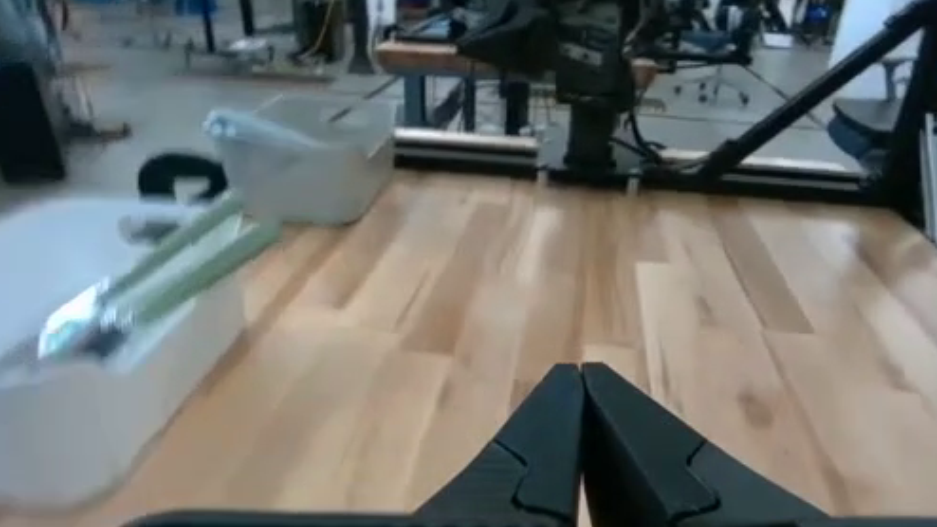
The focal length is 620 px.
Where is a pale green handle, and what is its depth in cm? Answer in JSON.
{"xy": [228, 205], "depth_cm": 40.3}
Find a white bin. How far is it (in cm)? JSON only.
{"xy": [35, 438], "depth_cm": 26.4}
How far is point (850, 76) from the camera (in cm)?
66.1
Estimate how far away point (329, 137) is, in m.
0.731
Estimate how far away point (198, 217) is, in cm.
39.6
